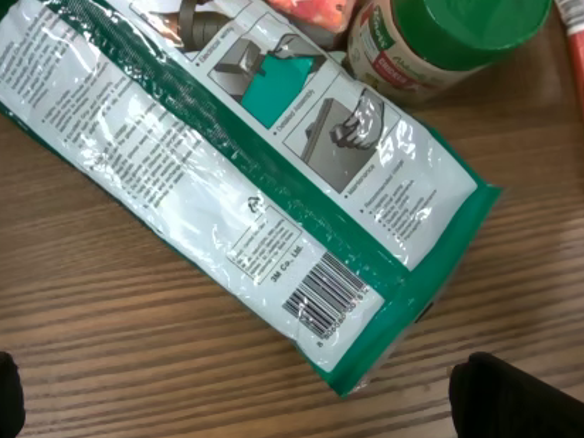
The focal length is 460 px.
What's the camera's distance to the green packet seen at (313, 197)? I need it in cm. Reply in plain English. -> From the lens, the green packet seen at (313, 197) is about 22.5 cm away.
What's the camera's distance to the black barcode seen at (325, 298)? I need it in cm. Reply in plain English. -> From the lens, the black barcode seen at (325, 298) is about 23.1 cm away.
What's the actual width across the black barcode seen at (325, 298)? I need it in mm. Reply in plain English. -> From the image, the width of the black barcode seen at (325, 298) is estimated at 36 mm.
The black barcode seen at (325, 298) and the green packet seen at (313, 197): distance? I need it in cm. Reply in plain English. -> The estimated distance from the green packet seen at (313, 197) to the black barcode seen at (325, 298) is 5.1 cm.
